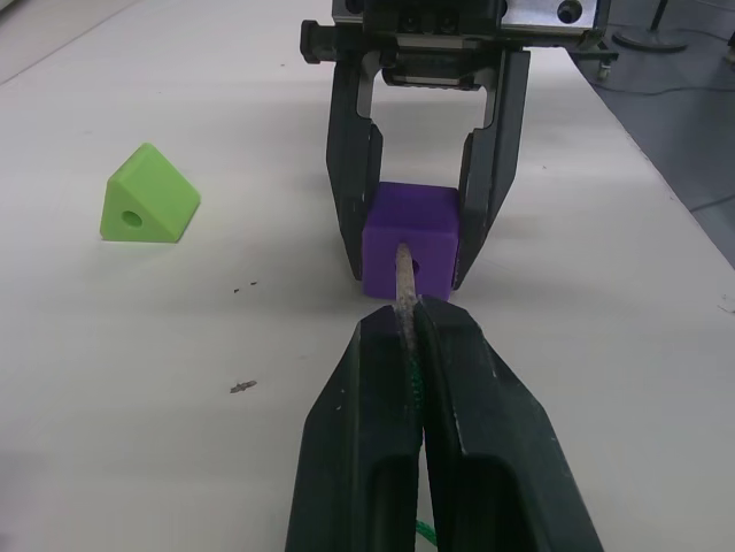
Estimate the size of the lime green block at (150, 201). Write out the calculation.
Physical span ≈ 3.7 cm
Endpoints: (113, 241), (178, 172)
Span in the image = √((178 − 113)² + (241 − 172)²) = 95 px
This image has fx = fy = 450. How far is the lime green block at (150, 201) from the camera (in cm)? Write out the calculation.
Depth = focal length × physical span / span in the image = 450 × 3.7 / 95 = 17.5 cm
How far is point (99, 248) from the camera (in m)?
0.177
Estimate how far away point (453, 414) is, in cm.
6.3
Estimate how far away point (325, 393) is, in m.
0.073
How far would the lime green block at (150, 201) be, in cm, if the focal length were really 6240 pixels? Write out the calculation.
Depth = focal length × physical span / span in the image = 6240 × 3.7 / 95 = 243.0 cm
